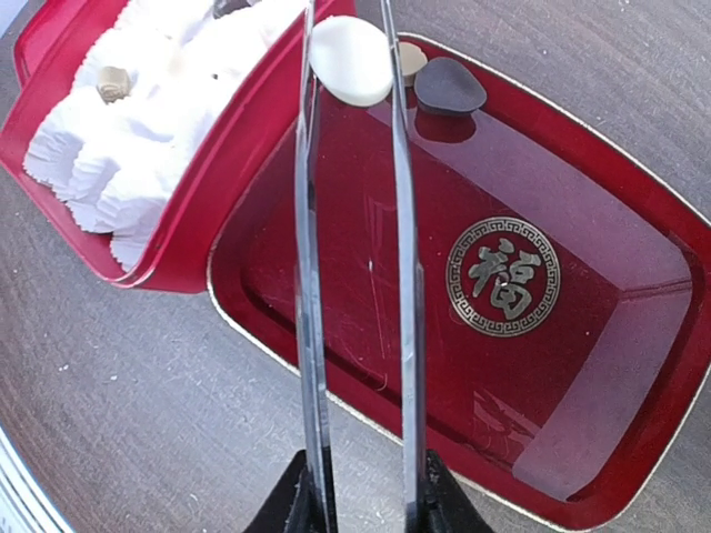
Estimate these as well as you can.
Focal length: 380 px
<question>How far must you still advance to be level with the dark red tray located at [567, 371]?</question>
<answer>5.9 centimetres</answer>
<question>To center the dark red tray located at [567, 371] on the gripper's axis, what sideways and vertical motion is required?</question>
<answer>right: 9.5 centimetres, then down: 2.2 centimetres</answer>
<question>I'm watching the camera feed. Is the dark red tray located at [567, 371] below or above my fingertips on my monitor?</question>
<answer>above</answer>
